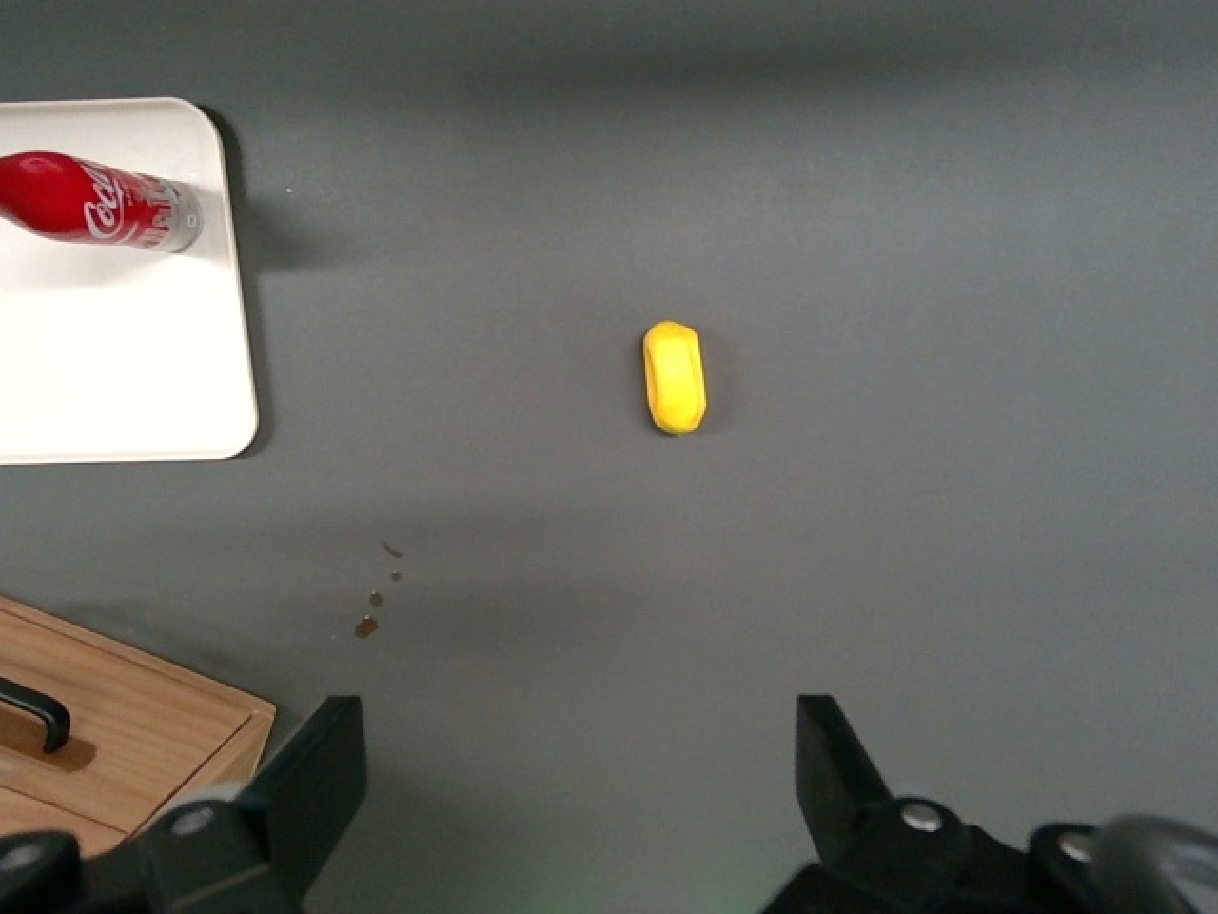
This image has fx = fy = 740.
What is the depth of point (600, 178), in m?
0.53
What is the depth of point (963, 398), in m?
0.56
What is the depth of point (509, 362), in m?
0.56
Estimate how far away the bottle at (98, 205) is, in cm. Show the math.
Real size: about 4.7 cm
Edges: (94, 242), (104, 167)
Size in the image = sqrt((104 - 94)^2 + (242 - 167)^2) = 76 px
Depth = focal length * real size / size in the image = 740 * 4.7 / 76 = 45.8 cm
